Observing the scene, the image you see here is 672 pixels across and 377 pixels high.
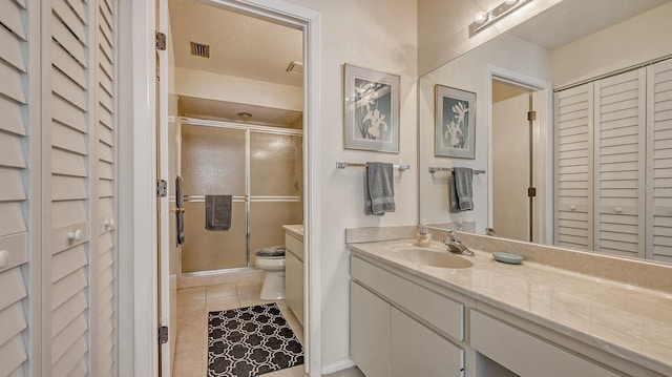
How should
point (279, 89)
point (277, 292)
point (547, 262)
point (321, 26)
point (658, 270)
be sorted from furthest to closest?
1. point (279, 89)
2. point (277, 292)
3. point (321, 26)
4. point (547, 262)
5. point (658, 270)

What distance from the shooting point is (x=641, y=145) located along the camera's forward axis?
94cm

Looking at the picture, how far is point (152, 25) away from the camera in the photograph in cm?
124

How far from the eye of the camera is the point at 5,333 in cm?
47

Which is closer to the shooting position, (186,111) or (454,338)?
(454,338)

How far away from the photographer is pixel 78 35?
75cm

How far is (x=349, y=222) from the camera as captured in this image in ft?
5.60

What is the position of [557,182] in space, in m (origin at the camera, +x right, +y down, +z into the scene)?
(0.98, -0.03, 1.19)

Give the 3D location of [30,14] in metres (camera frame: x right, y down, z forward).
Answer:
(-0.61, -0.35, 0.53)

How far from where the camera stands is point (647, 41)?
93 cm

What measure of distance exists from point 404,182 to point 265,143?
2364mm

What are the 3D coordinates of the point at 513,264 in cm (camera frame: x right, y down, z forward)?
(81, 34, 122)

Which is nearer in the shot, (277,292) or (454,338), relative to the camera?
(454,338)

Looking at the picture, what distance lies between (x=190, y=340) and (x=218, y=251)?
1577 millimetres

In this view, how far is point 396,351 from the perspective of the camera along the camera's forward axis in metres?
1.25

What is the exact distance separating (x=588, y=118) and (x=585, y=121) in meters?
0.02

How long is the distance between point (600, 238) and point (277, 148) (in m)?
3.34

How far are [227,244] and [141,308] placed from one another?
2.37m

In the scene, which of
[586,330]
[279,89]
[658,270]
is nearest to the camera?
[586,330]

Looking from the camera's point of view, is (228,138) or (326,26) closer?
(326,26)

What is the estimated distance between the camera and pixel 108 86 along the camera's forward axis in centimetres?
102

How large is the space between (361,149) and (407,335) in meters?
1.06

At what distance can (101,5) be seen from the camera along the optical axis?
93 cm
